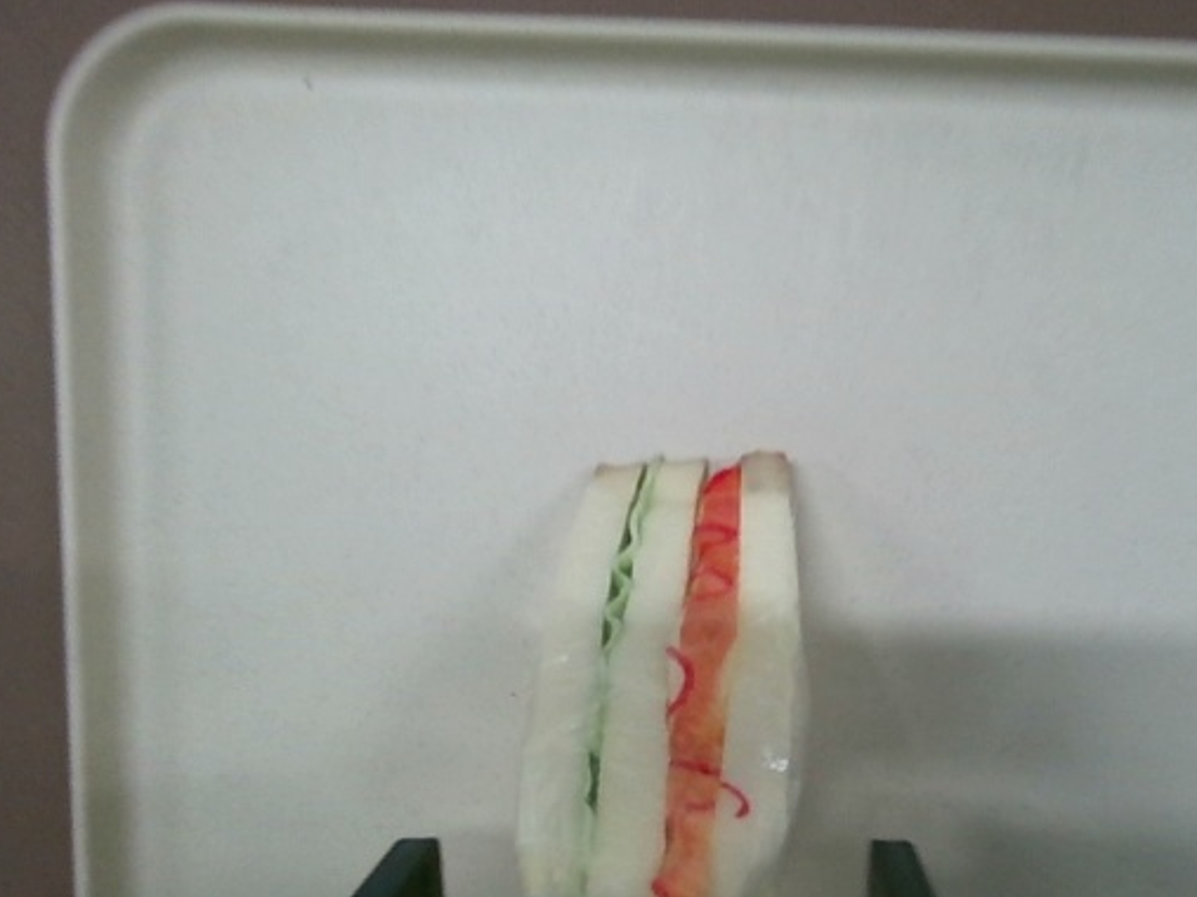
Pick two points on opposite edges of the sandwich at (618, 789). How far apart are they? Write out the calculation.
Actual span ~ 4.8 cm
Edges: (518, 785), (796, 797)
Span in the image = sqrt((796 - 518)**2 + (797 - 785)**2) = 278 px
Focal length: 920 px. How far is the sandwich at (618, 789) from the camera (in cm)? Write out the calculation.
Depth = focal length * actual span / span in the image = 920 * 4.8 / 278 = 15.9 cm
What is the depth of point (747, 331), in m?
0.212
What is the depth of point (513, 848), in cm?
22.7
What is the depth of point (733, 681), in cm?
16.5
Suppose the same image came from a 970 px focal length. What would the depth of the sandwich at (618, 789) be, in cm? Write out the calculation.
Depth = focal length * actual span / span in the image = 970 * 4.8 / 278 = 16.7 cm
